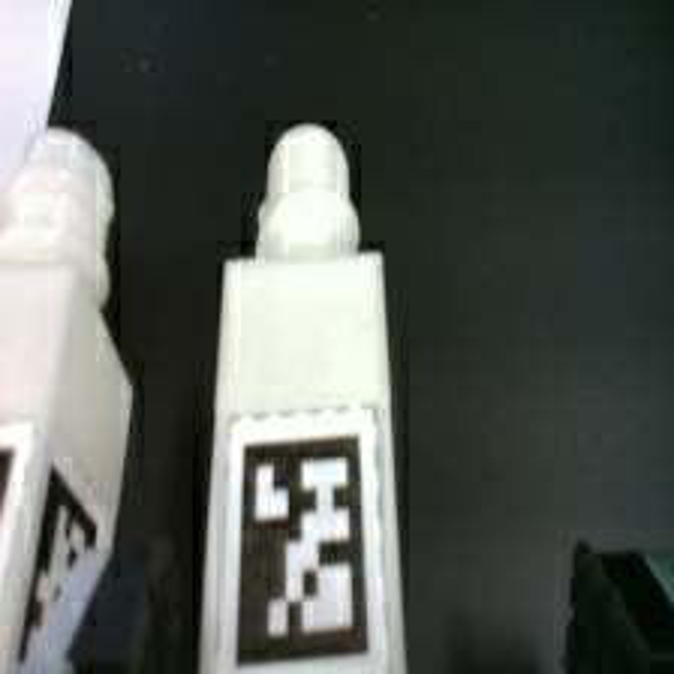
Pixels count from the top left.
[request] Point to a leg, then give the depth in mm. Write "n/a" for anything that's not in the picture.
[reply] x=302, y=422, 79 mm
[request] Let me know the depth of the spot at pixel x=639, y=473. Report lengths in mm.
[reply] 113 mm
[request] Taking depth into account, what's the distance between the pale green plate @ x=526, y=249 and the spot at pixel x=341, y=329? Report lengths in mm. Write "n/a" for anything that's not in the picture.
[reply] n/a
